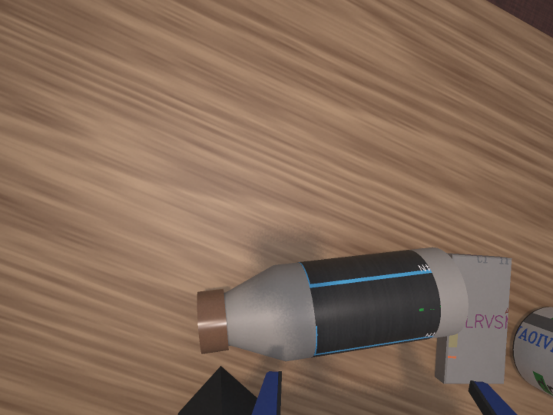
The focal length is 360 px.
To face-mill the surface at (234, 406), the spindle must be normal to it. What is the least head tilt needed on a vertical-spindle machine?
Approx. 90 deg.
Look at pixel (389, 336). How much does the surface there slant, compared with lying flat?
Approx. 34 deg.
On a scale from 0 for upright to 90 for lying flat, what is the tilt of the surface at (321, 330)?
Approx. 80 deg.
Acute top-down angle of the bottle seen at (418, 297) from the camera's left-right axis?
Approx. 5 deg.
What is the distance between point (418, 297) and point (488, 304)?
Approx. 79 millimetres.
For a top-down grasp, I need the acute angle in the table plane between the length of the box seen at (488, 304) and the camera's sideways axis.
Approx. 86 deg.
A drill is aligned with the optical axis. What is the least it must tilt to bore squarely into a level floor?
Approx. 9 deg.
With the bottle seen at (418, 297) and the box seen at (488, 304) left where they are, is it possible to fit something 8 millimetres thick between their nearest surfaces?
Yep.
